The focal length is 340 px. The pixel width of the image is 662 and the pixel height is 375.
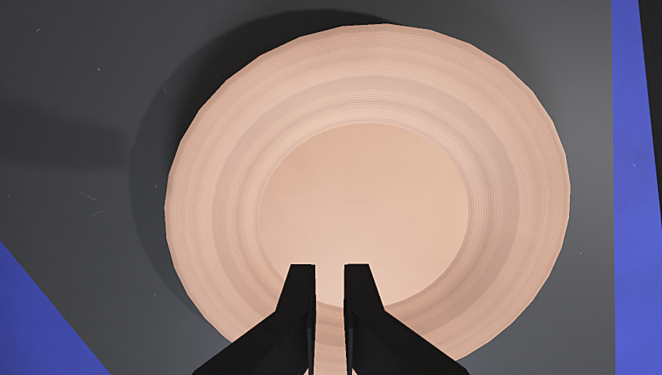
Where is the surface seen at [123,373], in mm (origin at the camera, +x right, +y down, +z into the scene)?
(-164, 147, 270)

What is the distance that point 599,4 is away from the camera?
0.175 m

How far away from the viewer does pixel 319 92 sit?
178mm

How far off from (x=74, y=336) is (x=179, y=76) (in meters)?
0.216

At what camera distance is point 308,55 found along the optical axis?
16.2cm

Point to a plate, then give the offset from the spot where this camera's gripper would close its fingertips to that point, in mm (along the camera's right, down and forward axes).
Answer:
(370, 187), offset (24, -35, 91)

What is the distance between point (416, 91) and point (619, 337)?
0.852 feet

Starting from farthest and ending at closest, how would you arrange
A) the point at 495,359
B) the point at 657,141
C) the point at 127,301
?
the point at 657,141
the point at 495,359
the point at 127,301

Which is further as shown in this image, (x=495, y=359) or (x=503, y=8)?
(x=495, y=359)

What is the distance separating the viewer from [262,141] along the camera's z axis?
0.190m

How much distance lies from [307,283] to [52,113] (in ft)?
0.616

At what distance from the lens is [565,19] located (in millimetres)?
177

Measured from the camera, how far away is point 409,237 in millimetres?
221

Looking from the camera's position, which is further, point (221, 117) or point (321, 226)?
point (321, 226)

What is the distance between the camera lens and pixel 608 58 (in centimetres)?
18.5

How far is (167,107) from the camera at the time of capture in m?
0.191

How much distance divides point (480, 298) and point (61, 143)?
10.95 inches

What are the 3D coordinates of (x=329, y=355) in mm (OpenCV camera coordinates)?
(-1, 120, 242)
